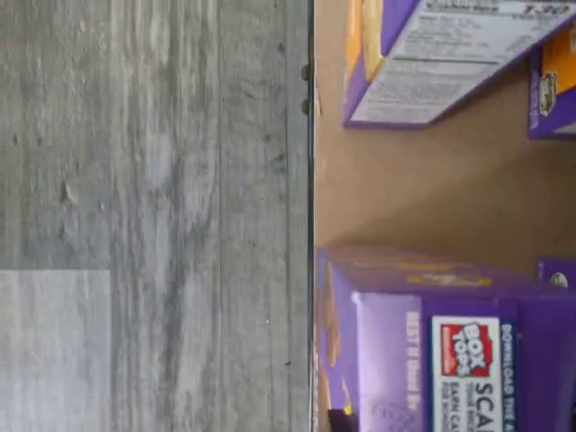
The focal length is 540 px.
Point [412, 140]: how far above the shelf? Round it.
0 centimeters.
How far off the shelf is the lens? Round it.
32 centimeters.
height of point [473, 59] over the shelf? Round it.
13 centimeters.
